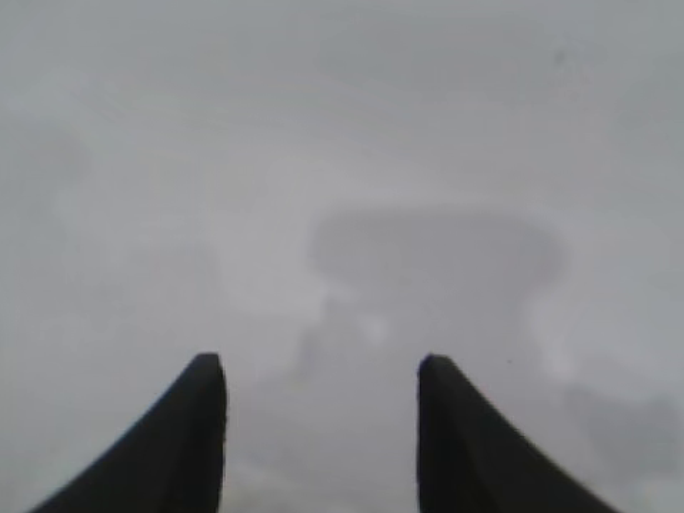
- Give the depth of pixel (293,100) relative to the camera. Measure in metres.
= 0.291
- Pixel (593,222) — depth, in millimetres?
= 269
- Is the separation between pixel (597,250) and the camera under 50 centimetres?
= yes
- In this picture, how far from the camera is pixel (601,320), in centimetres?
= 26.4
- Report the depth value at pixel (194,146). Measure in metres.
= 0.294
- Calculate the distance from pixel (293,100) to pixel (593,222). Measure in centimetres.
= 12.3
